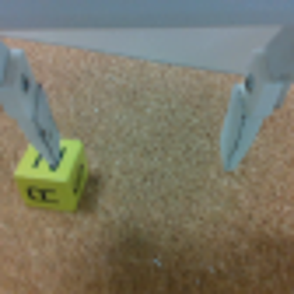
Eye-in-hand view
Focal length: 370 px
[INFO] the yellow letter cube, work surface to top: 3 cm.
